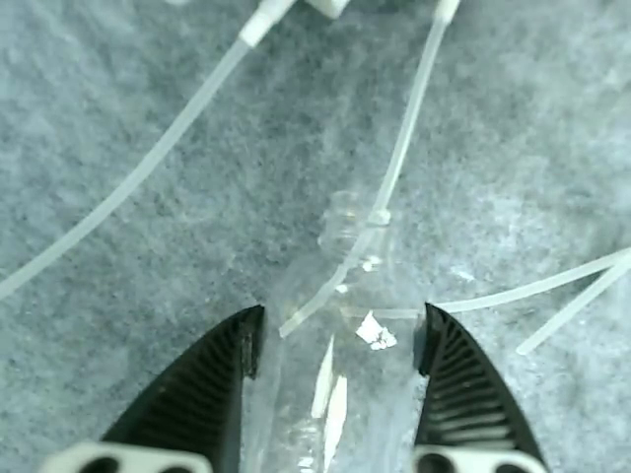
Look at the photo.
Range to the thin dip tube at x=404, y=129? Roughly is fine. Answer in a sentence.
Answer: The thin dip tube at x=404, y=129 has a depth from the camera of 119 millimetres.
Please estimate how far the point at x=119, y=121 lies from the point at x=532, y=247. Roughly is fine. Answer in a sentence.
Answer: In the real scene, the point at x=119, y=121 and the point at x=532, y=247 are separated by 119 millimetres, point to point.
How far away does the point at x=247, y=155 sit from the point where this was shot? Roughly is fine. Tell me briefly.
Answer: The scene depth at the point at x=247, y=155 is 120 millimetres.
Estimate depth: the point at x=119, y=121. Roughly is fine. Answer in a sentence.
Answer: Along the camera's viewing axis, the point at x=119, y=121 is 116 millimetres out.
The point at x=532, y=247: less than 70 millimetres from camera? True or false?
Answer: False.
